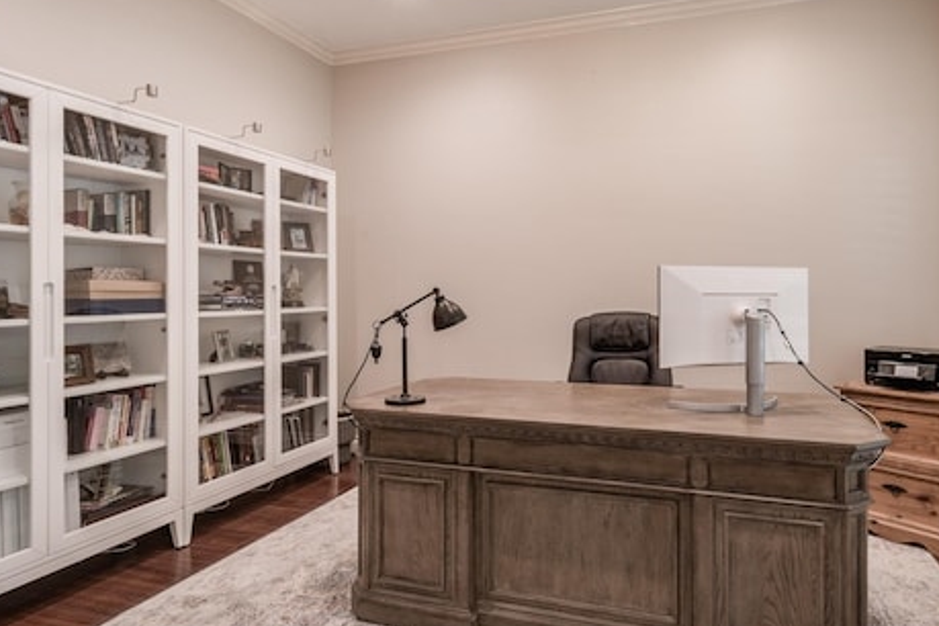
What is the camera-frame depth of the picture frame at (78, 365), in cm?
265.2
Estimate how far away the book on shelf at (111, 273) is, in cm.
275.8
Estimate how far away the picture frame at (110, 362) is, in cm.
283.6
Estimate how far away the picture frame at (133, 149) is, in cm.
290.7
